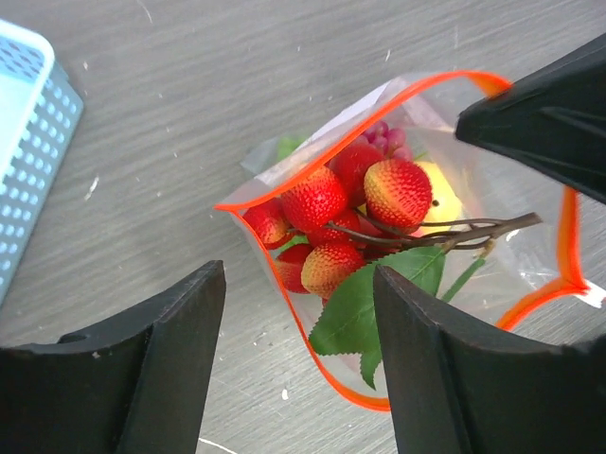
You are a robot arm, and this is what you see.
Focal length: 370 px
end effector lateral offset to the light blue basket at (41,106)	left: 20.3 cm
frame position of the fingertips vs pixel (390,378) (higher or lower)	higher
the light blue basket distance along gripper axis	17.4 cm
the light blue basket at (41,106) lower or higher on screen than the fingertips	higher
